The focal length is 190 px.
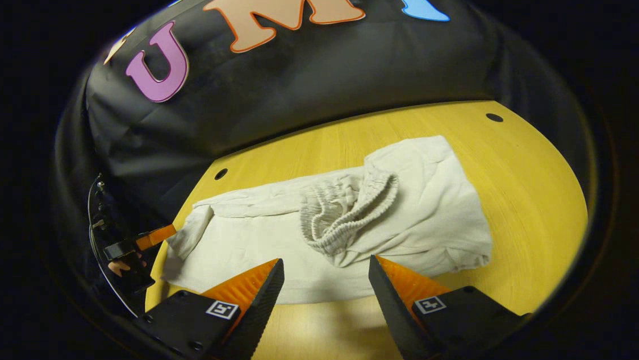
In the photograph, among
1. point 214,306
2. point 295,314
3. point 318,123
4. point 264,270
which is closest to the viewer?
point 214,306

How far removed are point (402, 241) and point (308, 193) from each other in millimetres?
130

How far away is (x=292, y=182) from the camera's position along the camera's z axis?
1.214 feet

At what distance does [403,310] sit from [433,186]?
18.7 centimetres

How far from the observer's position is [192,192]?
56.9cm

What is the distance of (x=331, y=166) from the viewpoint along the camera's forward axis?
37.3 cm

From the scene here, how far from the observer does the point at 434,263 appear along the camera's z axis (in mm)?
141

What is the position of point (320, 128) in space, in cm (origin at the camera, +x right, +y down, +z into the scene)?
(0.1, -17.7, 53.0)

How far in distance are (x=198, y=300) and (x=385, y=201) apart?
19.6 cm

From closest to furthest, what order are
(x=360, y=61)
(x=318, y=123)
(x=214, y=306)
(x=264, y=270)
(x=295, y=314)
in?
(x=214, y=306) < (x=264, y=270) < (x=295, y=314) < (x=360, y=61) < (x=318, y=123)

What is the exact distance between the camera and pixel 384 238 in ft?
0.587

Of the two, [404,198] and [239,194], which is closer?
[404,198]

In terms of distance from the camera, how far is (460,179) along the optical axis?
197mm

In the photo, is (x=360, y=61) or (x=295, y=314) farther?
(x=360, y=61)

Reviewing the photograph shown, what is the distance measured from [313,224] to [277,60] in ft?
1.450

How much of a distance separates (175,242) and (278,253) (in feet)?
1.012

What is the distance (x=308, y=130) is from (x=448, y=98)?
463mm

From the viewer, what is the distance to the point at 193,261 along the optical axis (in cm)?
28.7

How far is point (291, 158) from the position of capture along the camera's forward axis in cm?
45.4

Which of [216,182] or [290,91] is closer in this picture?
[290,91]

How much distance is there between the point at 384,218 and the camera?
7.85 inches

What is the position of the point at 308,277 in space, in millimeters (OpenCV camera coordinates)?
(-15, 143, 205)

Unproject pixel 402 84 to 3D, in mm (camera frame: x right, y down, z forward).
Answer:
(222, -294, 390)
